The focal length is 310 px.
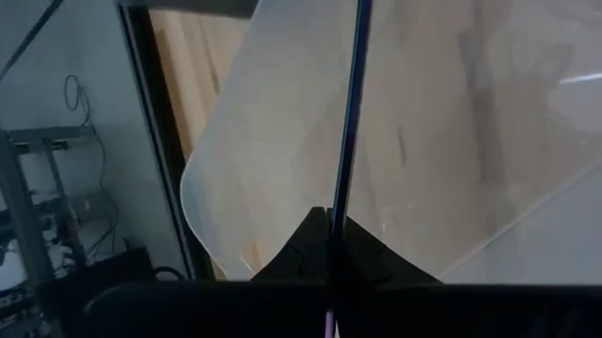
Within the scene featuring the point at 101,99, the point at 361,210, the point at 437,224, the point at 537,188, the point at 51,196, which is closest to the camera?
the point at 537,188

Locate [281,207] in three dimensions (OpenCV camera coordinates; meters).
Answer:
(-0.016, 0.027, 0.226)

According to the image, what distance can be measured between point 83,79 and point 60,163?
2.563 feet

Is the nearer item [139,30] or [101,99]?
[139,30]

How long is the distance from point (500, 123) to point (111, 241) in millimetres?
2687

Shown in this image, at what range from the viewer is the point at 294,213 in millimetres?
221

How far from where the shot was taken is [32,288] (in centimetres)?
190.0

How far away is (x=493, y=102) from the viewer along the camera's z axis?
0.14 m

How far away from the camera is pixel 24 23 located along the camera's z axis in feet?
7.71

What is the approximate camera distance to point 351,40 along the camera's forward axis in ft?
0.57

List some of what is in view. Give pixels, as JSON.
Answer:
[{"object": "clear tub", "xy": [281, 141]}]

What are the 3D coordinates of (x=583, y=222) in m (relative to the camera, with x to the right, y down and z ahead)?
(0.122, 0.022, 0.131)

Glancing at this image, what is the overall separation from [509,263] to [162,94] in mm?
287

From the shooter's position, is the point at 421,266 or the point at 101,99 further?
the point at 101,99

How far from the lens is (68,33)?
2.00 m

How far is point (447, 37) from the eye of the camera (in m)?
0.15

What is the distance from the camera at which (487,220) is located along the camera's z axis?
0.497ft

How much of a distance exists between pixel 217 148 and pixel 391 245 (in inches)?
6.18
